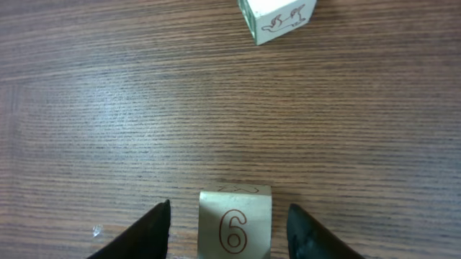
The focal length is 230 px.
Tell me the distance from the viewpoint to the cube at (235, 204). Answer in a sentence.
Relative to the camera, the cube at (235, 204) sits at a depth of 9.1cm.
To point the jaws dead-on at the cube at (235, 204), how much should they move horizontally and vertically in the gripper's frame? Answer in a sentence.
In the wrist camera view, aligning the jaws with the cube at (235, 204) takes a move of 0.3cm right and 0.6cm up.
